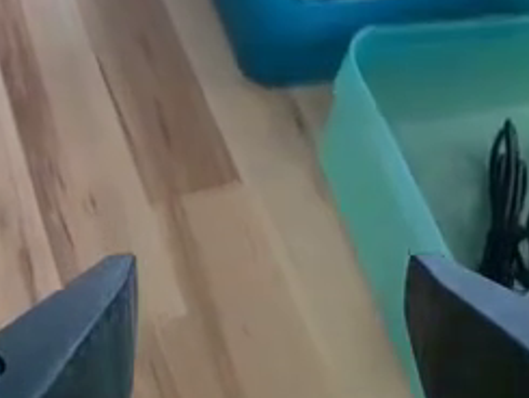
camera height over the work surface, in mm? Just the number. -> 260
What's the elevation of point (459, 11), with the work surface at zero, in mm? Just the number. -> 61
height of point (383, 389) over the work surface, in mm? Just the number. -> 0
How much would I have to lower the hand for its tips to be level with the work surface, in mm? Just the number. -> 162
